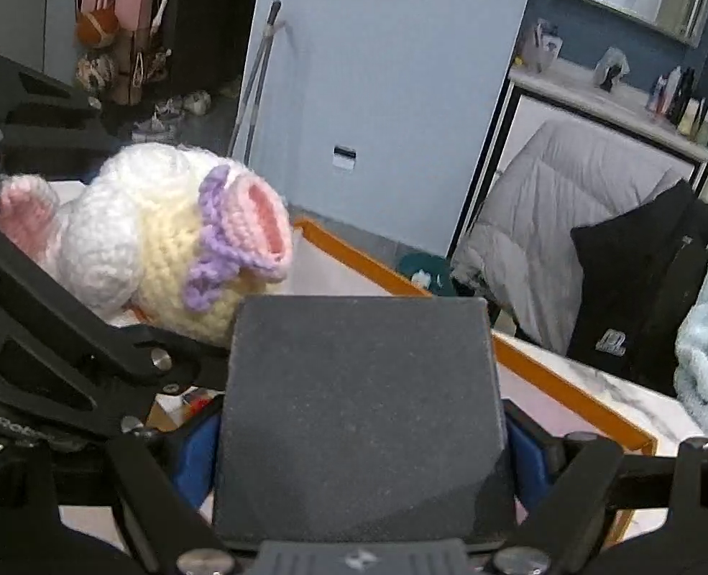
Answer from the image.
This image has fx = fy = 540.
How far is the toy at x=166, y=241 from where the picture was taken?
14.6 cm
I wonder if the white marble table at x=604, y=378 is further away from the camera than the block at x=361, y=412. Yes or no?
Yes
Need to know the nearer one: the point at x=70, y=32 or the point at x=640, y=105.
The point at x=640, y=105
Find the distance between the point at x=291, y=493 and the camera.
10.2 cm
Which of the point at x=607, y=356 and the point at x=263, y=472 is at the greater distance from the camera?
The point at x=607, y=356
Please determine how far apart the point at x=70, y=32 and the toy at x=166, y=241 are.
281.3 cm
